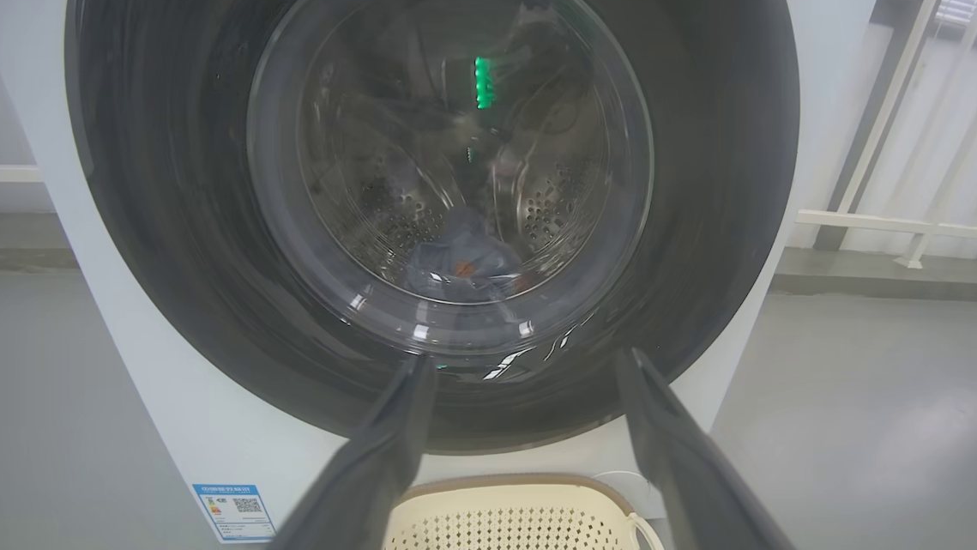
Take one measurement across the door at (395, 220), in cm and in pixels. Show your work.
Real span ≈ 46.6 cm
Edges: (102, 220), (781, 220)
Apparent span = 781 − 102 = 679 px
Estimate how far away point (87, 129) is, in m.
0.224
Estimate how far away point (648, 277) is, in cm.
36.8
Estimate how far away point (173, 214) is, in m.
0.290
